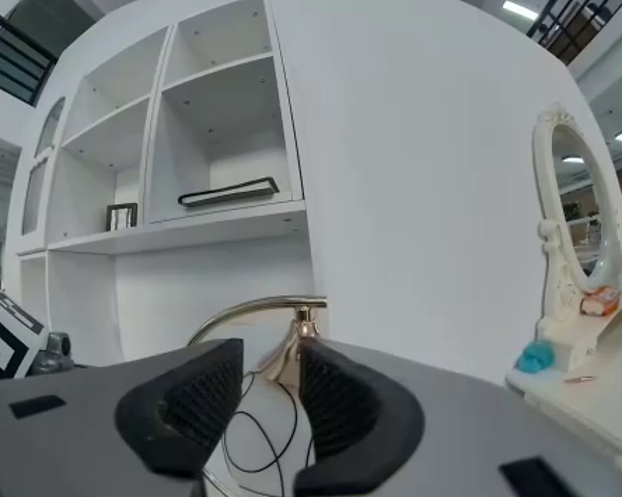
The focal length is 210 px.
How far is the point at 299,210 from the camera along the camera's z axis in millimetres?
296

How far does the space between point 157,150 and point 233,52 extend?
19.09 inches

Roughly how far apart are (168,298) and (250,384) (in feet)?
1.126

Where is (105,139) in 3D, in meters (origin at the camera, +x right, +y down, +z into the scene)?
(-0.572, -0.310, 0.384)

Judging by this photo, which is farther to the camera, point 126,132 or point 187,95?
point 126,132

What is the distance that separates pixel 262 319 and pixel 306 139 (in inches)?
17.17

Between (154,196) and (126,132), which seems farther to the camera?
(126,132)

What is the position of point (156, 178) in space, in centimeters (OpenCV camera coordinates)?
(-28.8, -13.2, 31.9)

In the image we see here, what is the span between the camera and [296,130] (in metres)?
0.302

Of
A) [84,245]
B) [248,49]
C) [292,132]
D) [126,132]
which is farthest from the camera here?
[248,49]

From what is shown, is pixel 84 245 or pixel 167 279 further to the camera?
pixel 167 279

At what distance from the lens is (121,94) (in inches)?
19.27

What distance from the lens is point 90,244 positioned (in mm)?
329

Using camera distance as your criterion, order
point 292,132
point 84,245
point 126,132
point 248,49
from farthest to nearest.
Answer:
1. point 248,49
2. point 126,132
3. point 84,245
4. point 292,132

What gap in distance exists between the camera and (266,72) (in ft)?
1.139

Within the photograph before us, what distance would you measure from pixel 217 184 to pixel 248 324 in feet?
1.323

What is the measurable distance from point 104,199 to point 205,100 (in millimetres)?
521

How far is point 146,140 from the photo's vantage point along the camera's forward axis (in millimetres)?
310

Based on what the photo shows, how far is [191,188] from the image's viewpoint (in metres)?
0.448

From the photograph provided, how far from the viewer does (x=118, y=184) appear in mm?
558

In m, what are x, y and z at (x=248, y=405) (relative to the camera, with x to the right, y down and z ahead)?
(-0.159, 0.446, 0.506)

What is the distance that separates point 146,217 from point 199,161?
26.7 cm

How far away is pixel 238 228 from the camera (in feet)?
1.239
